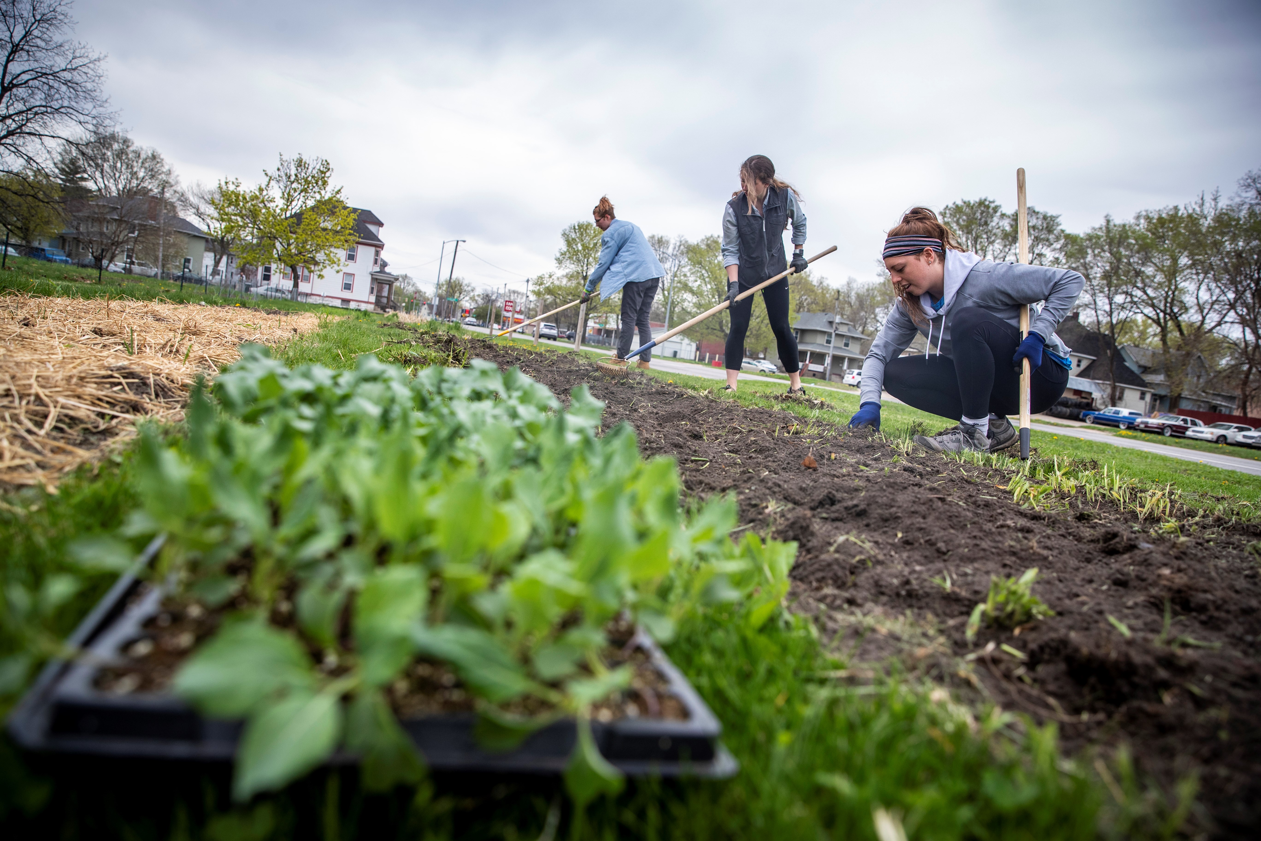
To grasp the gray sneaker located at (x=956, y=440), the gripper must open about 0.10 meters.
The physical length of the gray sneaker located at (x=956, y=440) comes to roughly 0.28 meters.
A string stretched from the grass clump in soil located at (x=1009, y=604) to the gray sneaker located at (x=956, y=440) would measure 1.59 meters.
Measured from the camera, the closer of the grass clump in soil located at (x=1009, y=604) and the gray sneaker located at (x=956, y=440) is the grass clump in soil.
